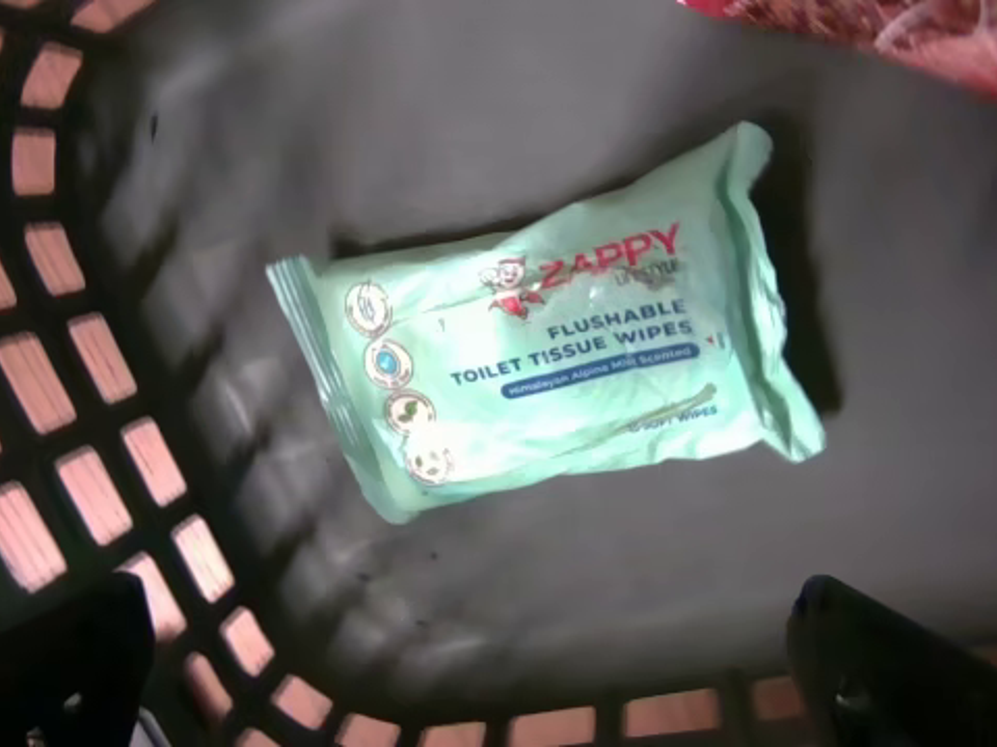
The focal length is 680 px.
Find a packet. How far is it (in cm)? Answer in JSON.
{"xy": [534, 353], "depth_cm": 16.7}
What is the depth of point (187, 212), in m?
0.209
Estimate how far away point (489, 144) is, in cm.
18.1
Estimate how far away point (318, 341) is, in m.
0.180
